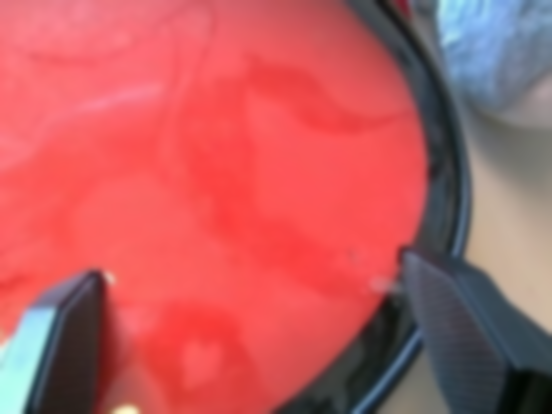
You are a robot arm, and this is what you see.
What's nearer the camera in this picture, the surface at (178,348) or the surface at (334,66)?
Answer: the surface at (178,348)
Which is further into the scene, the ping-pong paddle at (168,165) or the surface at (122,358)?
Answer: the ping-pong paddle at (168,165)
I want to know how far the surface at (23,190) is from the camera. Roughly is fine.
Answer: 128 millimeters
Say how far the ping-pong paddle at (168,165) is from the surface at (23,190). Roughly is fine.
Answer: 36 millimeters
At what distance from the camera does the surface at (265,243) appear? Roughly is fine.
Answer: 136 millimeters
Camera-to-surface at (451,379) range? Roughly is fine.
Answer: 101 millimeters
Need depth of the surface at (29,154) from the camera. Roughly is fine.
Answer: 132 millimeters
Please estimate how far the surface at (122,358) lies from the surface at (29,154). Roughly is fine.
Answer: 56 millimeters
